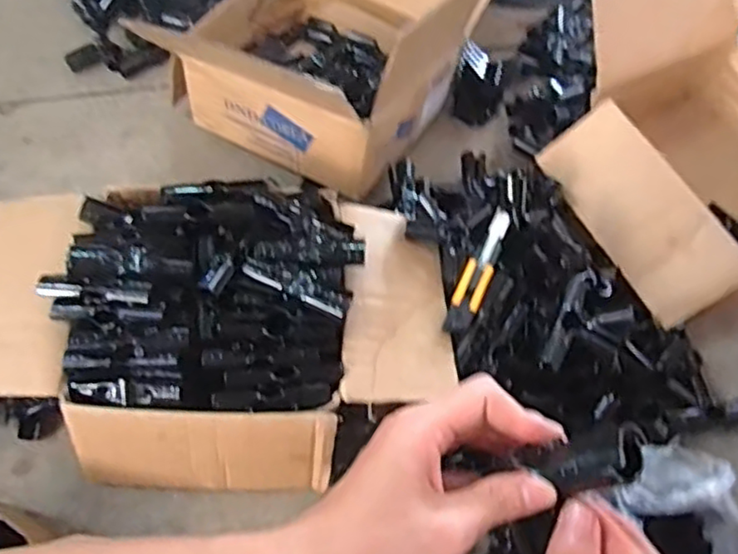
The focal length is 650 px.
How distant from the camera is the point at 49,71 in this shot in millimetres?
1088

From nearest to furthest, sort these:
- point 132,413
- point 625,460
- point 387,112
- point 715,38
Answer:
1. point 625,460
2. point 132,413
3. point 387,112
4. point 715,38

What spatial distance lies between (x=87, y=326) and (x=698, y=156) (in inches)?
39.96

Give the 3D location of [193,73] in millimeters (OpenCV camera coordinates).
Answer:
(-268, -307, 984)

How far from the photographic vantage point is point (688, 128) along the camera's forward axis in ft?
3.791

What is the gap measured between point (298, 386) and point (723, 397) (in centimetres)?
59.7

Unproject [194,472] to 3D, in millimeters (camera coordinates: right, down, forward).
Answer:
(-207, 230, 751)

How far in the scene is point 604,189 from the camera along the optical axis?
3.120 ft

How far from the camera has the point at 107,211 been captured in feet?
2.637

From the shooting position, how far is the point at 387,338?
0.776m

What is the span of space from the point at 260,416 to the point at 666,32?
78.7 cm

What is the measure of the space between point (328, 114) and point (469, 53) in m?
0.379

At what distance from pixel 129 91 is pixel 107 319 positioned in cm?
53.3

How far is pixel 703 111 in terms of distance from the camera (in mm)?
1139

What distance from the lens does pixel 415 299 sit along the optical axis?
817 millimetres

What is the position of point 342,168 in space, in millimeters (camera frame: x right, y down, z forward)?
(-38, -147, 895)

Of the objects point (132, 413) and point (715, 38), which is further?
point (715, 38)

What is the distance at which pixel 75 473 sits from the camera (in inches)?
31.08

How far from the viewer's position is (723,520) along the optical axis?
2.559ft

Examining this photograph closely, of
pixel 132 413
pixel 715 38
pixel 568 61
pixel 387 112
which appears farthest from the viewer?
pixel 568 61

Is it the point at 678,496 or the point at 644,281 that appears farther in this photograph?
the point at 644,281

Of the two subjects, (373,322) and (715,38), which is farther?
(715,38)

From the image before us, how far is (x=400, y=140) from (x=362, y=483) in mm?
713
